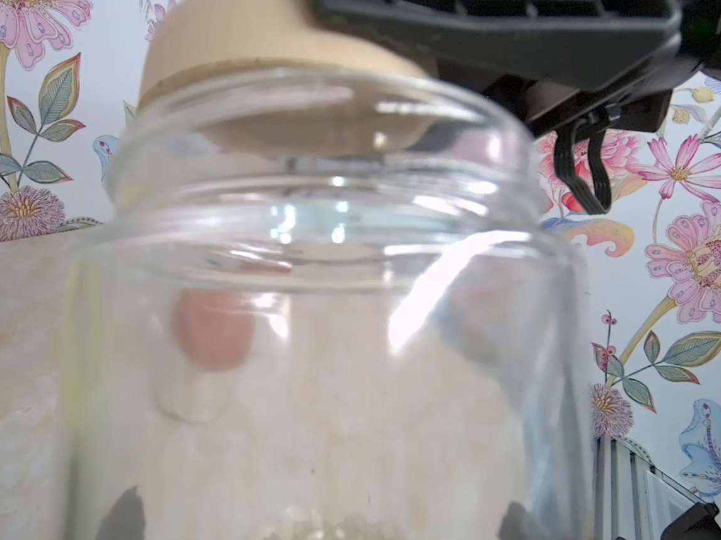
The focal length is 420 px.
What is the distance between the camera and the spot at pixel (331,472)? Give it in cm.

It's about 8.9cm away.

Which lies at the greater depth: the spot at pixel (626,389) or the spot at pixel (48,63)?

Farther: the spot at pixel (626,389)

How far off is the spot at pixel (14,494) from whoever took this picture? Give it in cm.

28.8cm, roughly.

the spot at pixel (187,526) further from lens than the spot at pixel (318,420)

no

